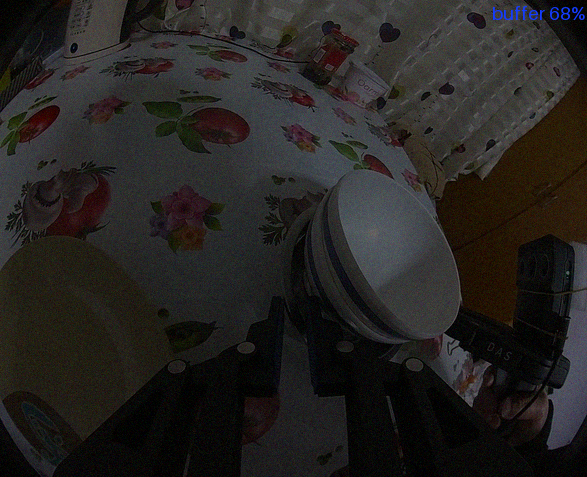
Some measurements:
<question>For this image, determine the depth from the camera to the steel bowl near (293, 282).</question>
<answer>5.2 inches</answer>
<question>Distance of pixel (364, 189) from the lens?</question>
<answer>5.4 inches</answer>
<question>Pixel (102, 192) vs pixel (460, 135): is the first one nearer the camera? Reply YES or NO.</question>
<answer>YES</answer>
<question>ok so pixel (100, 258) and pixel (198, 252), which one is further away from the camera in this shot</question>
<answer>Pixel (198, 252)</answer>
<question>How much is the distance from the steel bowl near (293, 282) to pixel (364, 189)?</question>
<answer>2.9 inches</answer>
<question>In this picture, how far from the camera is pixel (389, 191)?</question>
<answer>5.8 inches</answer>
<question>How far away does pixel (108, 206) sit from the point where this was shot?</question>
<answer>4.9 inches</answer>
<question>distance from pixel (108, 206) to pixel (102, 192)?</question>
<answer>0.6 inches</answer>
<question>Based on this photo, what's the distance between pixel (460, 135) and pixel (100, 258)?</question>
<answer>42.5 inches</answer>
